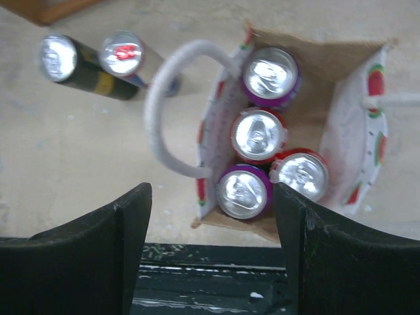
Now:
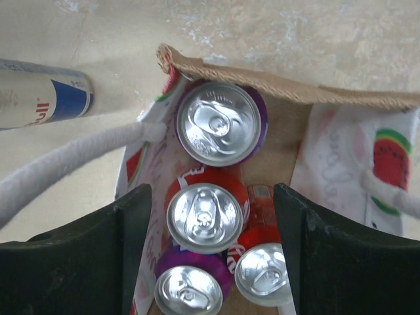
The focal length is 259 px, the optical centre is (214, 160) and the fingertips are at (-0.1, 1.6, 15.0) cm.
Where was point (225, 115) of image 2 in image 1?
[274, 68]
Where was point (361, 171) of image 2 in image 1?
[360, 99]
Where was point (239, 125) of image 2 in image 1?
[283, 74]
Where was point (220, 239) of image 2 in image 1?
[265, 150]
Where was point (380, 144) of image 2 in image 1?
[369, 77]
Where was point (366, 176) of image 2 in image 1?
[363, 99]
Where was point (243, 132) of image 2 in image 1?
[285, 79]
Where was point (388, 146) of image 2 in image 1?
[374, 76]
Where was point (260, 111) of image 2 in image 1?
[297, 66]
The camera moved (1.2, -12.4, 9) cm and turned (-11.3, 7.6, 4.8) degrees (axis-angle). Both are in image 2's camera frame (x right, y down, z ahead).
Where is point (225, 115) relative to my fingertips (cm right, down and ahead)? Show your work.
Match in image 1: (274, 68)
Lens distortion: small
Without the rotation = (274, 68) rotated by (11.3, -7.6, -4.8) degrees = (232, 4)
Disparity in y = 4 - 115 = -111 px
Pixels from centre = 4 - 160 = -156 px
Depth = (focal length * move down - pixels from centre * move ahead) / disparity = (259 * (-12.4) - (-156) * 9) / (-111) = (-3211.6 - (-1404)) / (-111) = -1807.6 / (-111) = 16.3 cm
Right of the camera = (x - centre x) * depth / focal length = (225 - 214) * 16.3 / 259 = 0.7 cm
Down from the camera = (y - centre y) * depth / focal length = (115 - 160) * 16.3 / 259 = -2.8 cm
Offset = (right, down, depth) - fingertips = (0.7, -2.8, 16.3) - (-0.1, 1.6, 15.0) = (0.8, -4.4, 1.3) cm
Between the fingers? no
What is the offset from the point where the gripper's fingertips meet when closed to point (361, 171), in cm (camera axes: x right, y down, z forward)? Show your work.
Match in image 1: (360, 99)
Lens distortion: small
Without the rotation = (360, 99) rotated by (11.3, -7.6, -4.8) degrees = (318, 37)
Disparity in y = 37 - 171 = -134 px
Pixels from centre = 37 - 160 = -123 px
Depth = (focal length * move down - pixels from centre * move ahead) / disparity = (259 * (-12.4) - (-123) * 9) / (-134) = (-3211.6 - (-1107)) / (-134) = -2104.6 / (-134) = 15.7 cm
Right of the camera = (x - centre x) * depth / focal length = (361 - 214) * 15.7 / 259 = 8.9 cm
Down from the camera = (y - centre y) * depth / focal length = (171 - 160) * 15.7 / 259 = 0.7 cm
Offset = (right, down, depth) - fingertips = (8.9, 0.7, 15.7) - (-0.1, 1.6, 15.0) = (9.0, -0.9, 0.7) cm
Between the fingers? no
